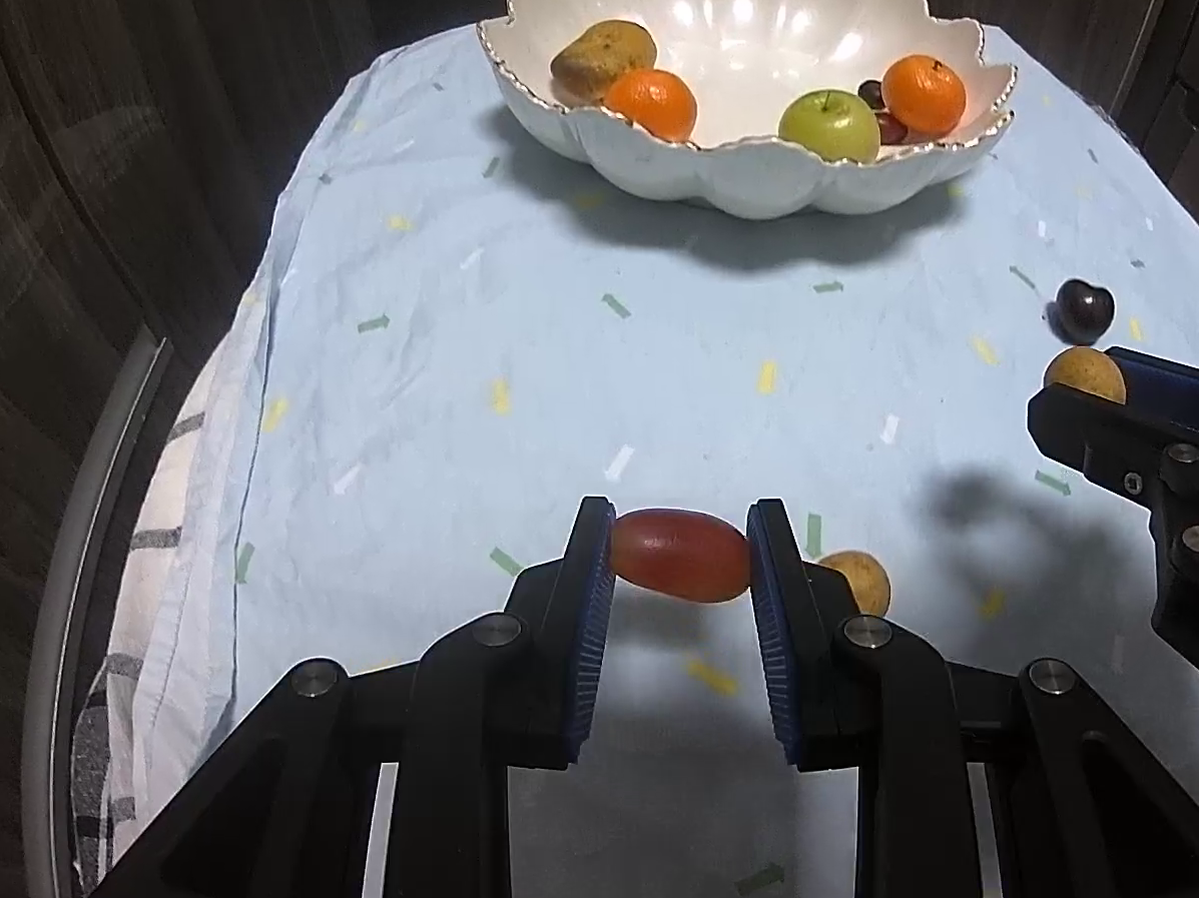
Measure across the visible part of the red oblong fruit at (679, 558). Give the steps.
Real size ≈ 1.6 cm
Edges: (675, 596), (686, 510)
Size in pixels = √((686 - 675)² + (596 - 510)²) = 87 px
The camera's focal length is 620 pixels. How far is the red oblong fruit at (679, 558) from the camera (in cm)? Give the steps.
Depth = focal length × real size / size in pixels = 620 × 1.6 / 87 = 11.4 cm
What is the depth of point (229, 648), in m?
0.15
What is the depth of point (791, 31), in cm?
37.7
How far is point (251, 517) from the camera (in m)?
0.18
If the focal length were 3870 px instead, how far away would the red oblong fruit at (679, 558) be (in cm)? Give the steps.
Depth = focal length × real size / size in pixels = 3870 × 1.6 / 87 = 71.2 cm
